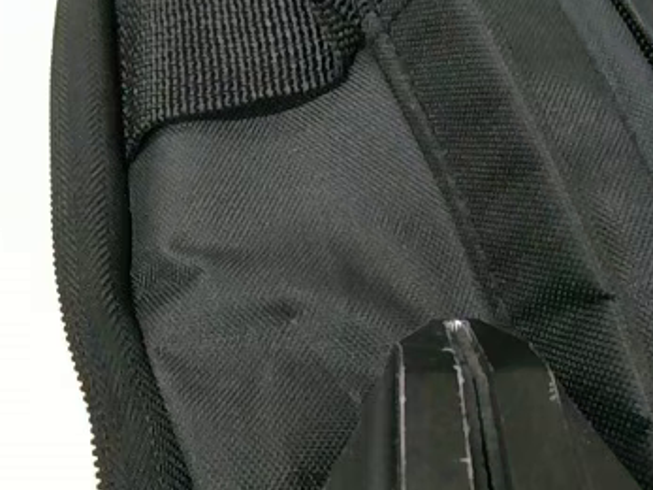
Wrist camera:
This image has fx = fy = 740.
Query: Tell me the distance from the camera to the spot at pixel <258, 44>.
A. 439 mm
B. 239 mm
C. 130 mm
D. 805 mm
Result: C. 130 mm
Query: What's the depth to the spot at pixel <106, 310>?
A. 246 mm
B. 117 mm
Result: B. 117 mm
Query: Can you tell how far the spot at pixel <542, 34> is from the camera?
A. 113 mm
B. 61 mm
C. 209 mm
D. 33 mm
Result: A. 113 mm
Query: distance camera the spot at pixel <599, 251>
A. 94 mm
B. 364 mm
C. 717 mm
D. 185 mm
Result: A. 94 mm
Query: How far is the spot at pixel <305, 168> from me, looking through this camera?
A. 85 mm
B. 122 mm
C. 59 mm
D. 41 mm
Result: B. 122 mm
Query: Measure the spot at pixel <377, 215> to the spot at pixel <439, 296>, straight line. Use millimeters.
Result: 17 mm
